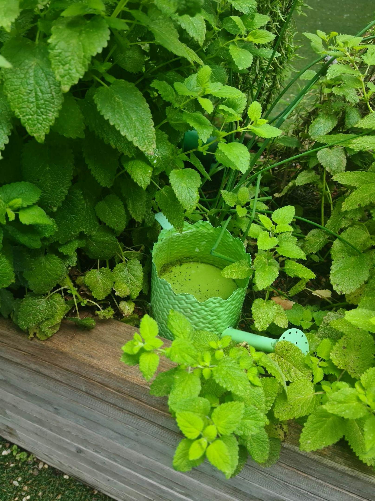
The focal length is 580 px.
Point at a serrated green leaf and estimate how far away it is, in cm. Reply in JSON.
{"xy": [76, 46], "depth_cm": 58.2}
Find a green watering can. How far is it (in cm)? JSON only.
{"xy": [203, 301], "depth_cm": 82.6}
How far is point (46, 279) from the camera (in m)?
0.75
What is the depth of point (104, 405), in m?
0.75
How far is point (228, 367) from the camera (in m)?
0.62
